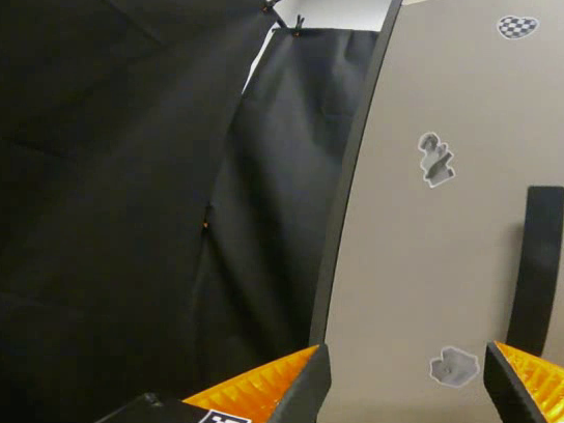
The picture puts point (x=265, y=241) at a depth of 944 mm.
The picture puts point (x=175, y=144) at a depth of 891 mm.
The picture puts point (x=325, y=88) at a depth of 1037 mm.
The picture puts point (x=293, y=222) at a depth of 943 mm.
